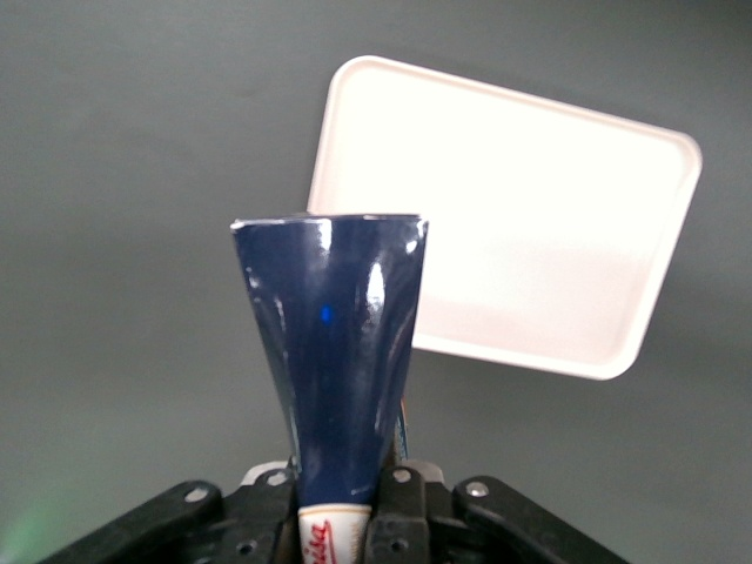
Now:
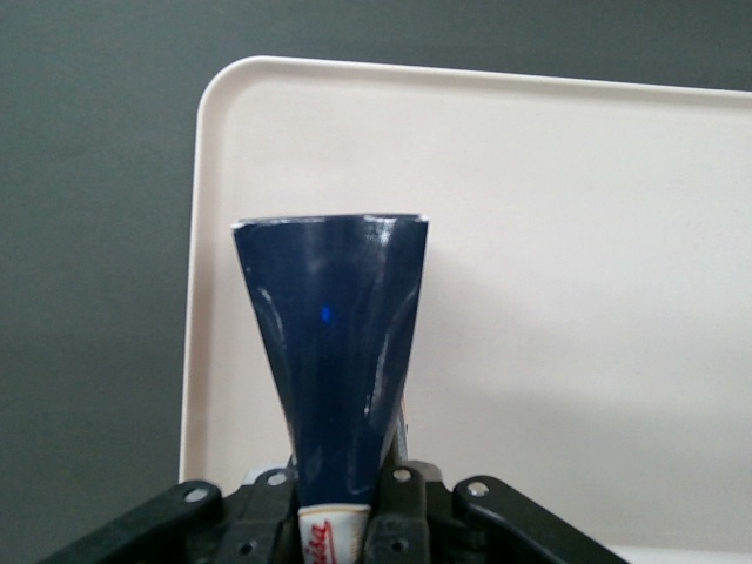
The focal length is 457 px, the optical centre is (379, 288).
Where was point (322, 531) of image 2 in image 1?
moved
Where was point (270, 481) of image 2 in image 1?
on the gripper
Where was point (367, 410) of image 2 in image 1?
moved
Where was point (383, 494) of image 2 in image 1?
on the gripper
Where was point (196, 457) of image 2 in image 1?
hidden
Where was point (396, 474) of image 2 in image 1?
on the gripper
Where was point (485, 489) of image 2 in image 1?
on the gripper
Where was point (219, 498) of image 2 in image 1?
on the gripper
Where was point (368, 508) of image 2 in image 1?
on the gripper
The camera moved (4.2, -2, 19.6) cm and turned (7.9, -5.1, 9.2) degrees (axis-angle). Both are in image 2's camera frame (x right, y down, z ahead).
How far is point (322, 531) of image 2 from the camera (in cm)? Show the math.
In image 1: it moved, so can't triangulate
Estimated depth ≈ 10.2 cm
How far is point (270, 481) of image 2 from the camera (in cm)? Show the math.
In image 1: it moves with the camera, so can't triangulate
Estimated depth ≈ 11.6 cm
